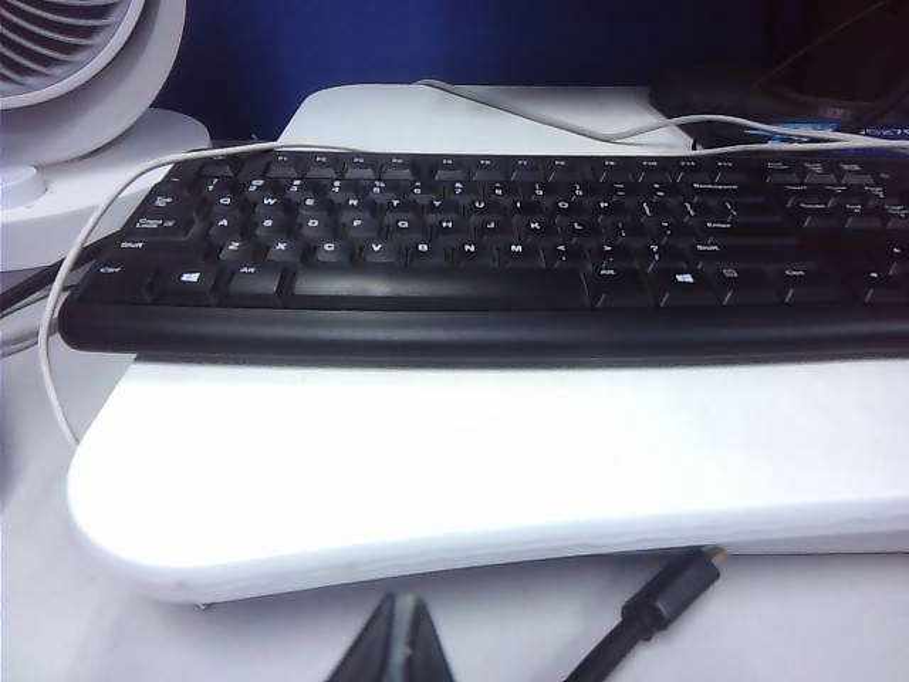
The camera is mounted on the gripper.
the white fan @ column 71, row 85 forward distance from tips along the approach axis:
0.33 meters.
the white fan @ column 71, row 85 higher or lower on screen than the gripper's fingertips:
Higher.
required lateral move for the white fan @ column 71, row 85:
Left.
